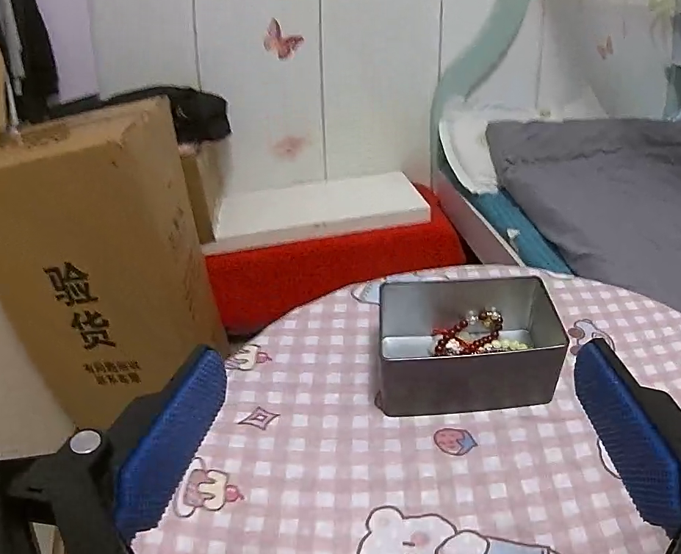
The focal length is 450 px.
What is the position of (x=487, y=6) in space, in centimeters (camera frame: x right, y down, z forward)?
(47.0, -88.7, 125.2)

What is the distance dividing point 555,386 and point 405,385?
4.79 inches

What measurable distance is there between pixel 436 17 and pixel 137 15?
96.1 cm

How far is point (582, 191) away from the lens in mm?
1054

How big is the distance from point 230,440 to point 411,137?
1.347m

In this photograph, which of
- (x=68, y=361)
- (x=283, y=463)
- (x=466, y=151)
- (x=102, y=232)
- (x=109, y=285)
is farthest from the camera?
(x=466, y=151)

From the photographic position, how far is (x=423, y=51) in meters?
1.326

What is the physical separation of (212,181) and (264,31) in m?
0.481

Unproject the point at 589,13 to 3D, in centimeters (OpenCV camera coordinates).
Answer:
(90.1, -95.7, 127.9)

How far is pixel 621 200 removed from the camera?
3.273ft

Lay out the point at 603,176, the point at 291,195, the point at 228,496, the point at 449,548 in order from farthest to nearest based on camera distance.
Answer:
the point at 291,195 > the point at 603,176 > the point at 228,496 > the point at 449,548

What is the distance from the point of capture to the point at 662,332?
14.82 inches

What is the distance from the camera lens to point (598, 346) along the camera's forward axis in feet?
0.322

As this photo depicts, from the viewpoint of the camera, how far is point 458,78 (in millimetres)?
1369

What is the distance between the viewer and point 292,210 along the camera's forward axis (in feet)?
4.464

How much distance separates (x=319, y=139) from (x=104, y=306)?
896 mm

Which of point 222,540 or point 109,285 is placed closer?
point 222,540

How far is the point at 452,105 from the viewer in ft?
4.613

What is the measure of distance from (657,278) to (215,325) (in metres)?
1.066

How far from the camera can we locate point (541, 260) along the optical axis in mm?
977

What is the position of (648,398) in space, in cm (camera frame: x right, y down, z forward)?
(6.3, 2.8, 7.7)

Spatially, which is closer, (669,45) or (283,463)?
(283,463)
